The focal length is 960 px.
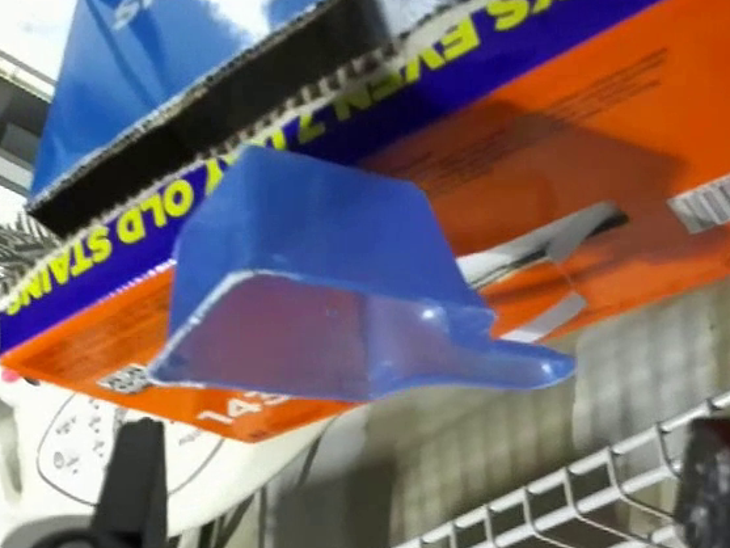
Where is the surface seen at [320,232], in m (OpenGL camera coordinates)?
(-0.011, 0.010, -0.226)

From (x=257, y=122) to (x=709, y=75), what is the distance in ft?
0.421

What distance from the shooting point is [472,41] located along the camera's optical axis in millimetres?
245

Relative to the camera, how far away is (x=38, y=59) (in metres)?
0.585

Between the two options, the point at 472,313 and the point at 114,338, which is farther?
the point at 114,338

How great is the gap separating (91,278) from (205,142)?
5.9 centimetres

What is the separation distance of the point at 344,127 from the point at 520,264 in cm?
8.7

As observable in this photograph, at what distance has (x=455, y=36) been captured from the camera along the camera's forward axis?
24.7 cm

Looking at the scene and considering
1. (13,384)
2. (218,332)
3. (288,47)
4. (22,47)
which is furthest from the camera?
(13,384)

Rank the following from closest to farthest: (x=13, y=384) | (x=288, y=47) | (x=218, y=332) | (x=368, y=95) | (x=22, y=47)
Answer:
(x=218, y=332)
(x=368, y=95)
(x=288, y=47)
(x=22, y=47)
(x=13, y=384)

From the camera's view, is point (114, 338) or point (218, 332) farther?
point (114, 338)

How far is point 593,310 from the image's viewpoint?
1.179 feet

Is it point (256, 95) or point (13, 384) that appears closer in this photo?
point (256, 95)

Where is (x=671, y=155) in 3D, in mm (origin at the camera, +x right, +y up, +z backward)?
(82, 32, -276)

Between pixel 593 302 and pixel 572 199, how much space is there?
2.90 inches

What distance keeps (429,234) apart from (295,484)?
3.207ft

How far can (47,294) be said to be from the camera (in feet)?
1.014

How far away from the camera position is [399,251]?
0.236 m

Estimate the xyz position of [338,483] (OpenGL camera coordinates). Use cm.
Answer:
(-3.2, -24.9, -113.7)

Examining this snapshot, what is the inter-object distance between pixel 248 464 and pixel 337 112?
0.520 metres

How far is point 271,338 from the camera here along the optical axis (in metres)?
0.247

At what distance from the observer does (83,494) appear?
83.2cm

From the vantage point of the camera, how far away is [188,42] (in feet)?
1.118
